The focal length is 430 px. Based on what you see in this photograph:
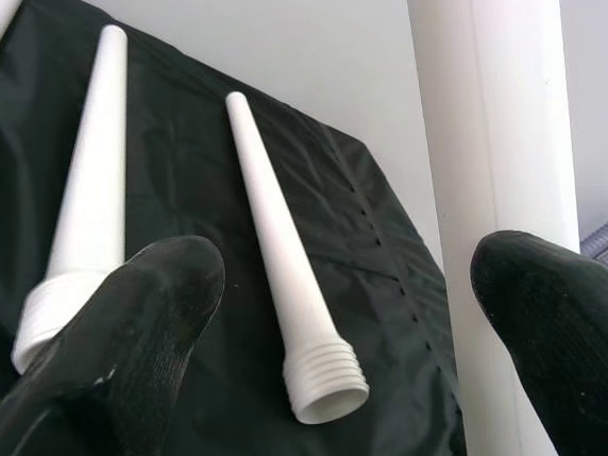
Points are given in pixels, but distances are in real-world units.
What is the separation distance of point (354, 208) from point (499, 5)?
41.3cm

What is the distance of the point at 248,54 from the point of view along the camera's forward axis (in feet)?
1.873

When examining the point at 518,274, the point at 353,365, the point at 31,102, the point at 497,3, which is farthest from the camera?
the point at 31,102

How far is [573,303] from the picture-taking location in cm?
6.5

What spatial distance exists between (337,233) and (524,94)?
1.115 feet

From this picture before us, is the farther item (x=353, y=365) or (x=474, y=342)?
(x=353, y=365)

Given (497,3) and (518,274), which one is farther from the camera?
(497,3)

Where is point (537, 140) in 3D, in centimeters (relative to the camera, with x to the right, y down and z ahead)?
(5.9, -2.2, 10.7)

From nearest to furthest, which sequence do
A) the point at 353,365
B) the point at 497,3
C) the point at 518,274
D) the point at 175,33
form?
the point at 518,274, the point at 497,3, the point at 353,365, the point at 175,33

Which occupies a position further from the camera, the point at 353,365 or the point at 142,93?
the point at 142,93

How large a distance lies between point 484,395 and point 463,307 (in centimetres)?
2.2

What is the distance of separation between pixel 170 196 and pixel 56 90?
0.417 feet

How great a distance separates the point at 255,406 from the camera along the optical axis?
0.230 meters

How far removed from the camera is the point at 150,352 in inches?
2.55

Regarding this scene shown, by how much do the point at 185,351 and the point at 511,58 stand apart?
0.102 metres

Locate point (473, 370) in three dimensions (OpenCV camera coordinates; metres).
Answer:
(0.043, 0.036, 0.108)

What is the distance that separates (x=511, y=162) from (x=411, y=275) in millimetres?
383

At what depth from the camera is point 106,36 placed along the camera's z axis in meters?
0.415

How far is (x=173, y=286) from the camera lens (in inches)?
3.03

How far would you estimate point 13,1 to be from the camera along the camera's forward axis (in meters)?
0.371

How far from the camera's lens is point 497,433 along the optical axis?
4.04 inches

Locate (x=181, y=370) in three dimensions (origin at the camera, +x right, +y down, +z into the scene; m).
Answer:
(-0.022, 0.025, 0.077)

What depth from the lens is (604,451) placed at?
6.0cm
